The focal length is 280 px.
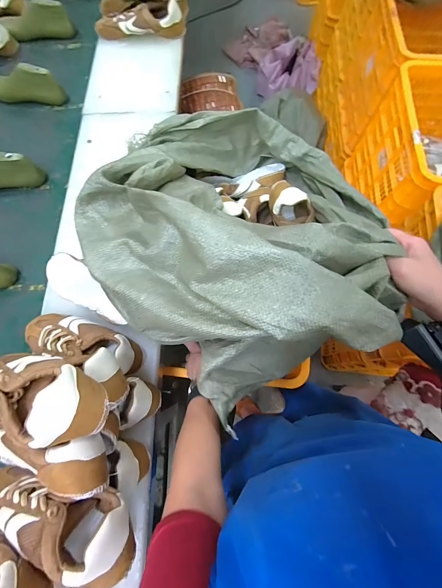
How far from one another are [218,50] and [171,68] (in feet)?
6.016

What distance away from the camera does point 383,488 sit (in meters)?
0.195

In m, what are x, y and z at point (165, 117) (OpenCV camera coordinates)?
(-0.145, -0.460, 0.700)

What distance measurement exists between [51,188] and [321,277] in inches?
28.47

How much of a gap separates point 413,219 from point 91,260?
0.798 meters

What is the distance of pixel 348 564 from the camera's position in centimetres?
16.9

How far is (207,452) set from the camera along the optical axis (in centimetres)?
36.4

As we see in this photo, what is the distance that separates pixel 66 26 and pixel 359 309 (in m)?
1.205

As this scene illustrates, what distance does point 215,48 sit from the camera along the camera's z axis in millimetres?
2085

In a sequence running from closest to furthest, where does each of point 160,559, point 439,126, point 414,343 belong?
point 160,559 → point 414,343 → point 439,126

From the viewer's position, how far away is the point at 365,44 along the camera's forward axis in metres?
1.057

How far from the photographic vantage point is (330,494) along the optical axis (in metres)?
0.207

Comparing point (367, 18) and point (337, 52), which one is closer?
point (367, 18)

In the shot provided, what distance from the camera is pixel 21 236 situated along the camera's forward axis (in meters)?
0.648

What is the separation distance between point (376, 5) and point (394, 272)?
1.316m

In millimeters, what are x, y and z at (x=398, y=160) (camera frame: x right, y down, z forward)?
(512, -388, 811)

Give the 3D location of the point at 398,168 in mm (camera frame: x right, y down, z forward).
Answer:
(511, -366, 810)

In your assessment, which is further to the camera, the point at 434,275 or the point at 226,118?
the point at 226,118

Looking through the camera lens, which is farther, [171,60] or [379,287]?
[171,60]

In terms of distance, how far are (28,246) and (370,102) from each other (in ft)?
3.990

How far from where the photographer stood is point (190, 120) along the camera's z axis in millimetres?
580

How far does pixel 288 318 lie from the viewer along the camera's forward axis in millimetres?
291

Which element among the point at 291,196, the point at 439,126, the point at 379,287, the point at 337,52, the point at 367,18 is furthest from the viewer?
the point at 337,52
